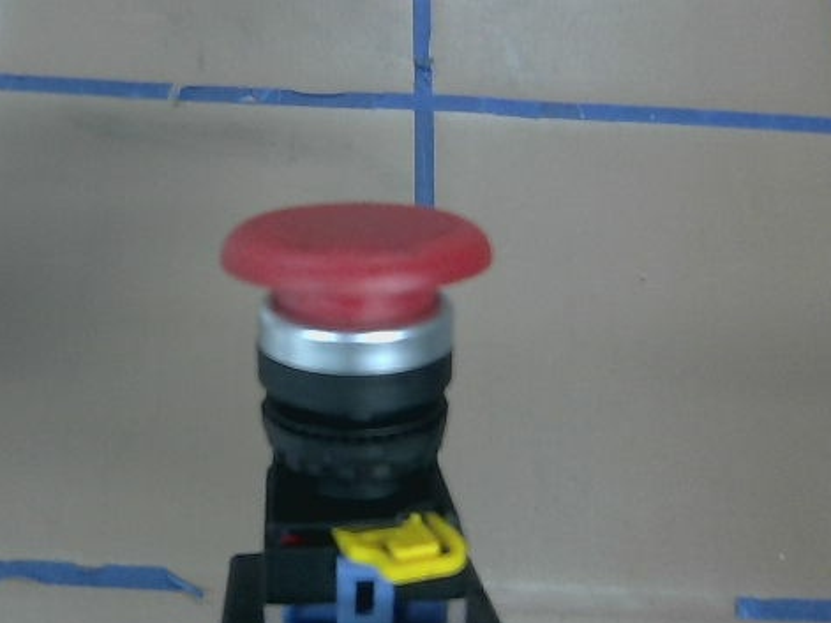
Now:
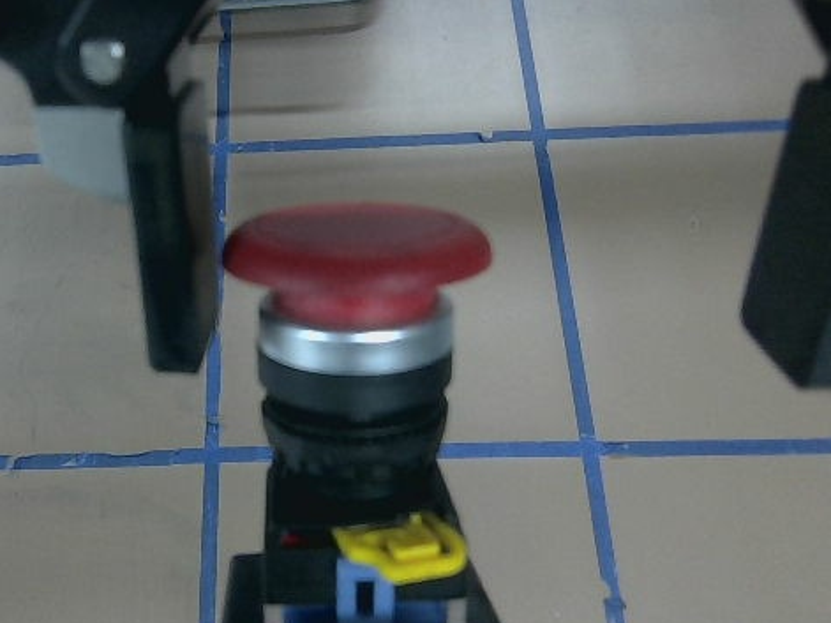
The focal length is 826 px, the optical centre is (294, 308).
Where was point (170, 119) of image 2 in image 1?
moved
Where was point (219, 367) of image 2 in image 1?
[429, 8]
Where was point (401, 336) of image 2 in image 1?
moved
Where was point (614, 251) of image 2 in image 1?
out of view
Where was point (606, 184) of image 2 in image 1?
out of view
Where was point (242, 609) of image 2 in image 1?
on the gripper
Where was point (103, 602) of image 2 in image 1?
hidden
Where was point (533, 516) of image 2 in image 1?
[802, 192]
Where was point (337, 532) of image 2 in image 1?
moved
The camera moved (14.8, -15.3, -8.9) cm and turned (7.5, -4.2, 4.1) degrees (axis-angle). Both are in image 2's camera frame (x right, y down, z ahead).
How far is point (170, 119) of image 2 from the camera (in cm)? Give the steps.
Same point in image 1: it moved, so can't triangulate
Depth ~ 11.1 cm
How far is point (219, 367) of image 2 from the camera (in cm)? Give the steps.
Same point in image 1: (429, 8)
Lens distortion: small
Without the rotation = (429, 8) rotated by (-7.5, 4.2, -4.1) degrees = (468, 112)
Shift in y = 112 - 367 = -255 px
Pixels from centre = 112 - 308 = -196 px
Depth = (focal length * move down - pixels from centre * move ahead) / shift = (826 * (-15.3) - (-196) * (-8.9)) / (-255) = (-12637.8 - 1744.4) / (-255) = -14382.2 / (-255) = 56.4 cm
